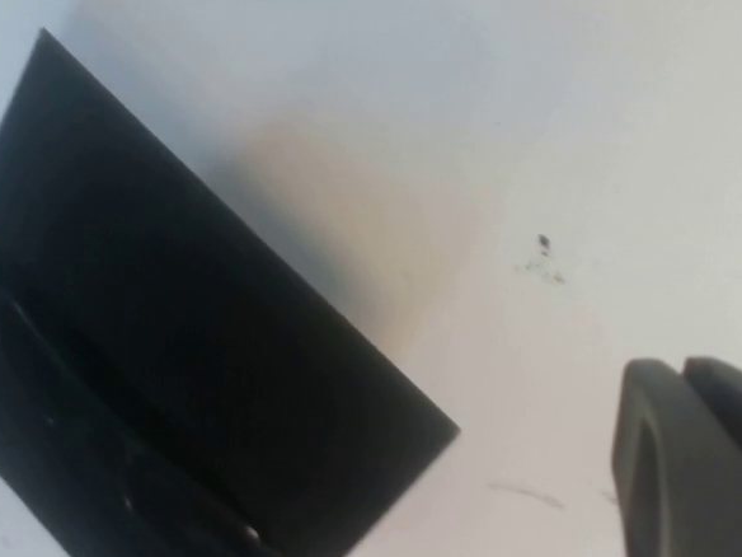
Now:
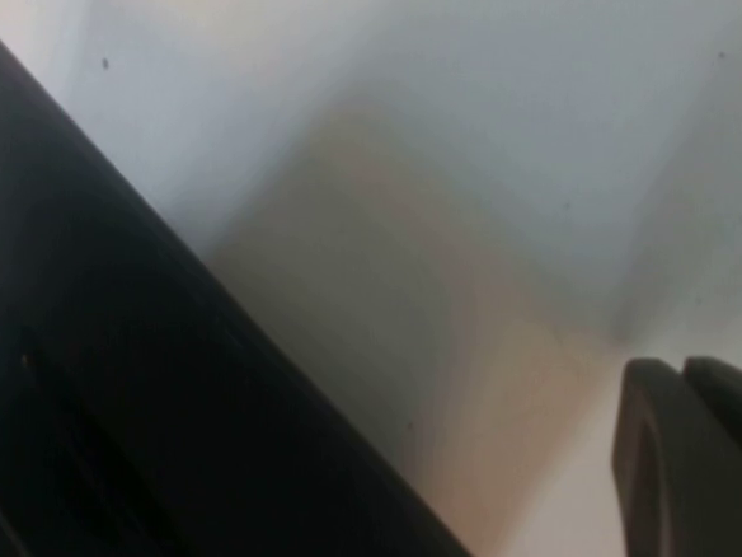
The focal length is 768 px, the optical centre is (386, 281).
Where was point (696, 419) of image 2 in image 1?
on the gripper
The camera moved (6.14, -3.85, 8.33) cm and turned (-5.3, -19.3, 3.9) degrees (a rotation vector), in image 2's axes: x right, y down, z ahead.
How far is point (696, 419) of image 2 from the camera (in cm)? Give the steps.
In image 1: it moves with the camera, so can't triangulate
Depth by eye ~ 9.3 cm
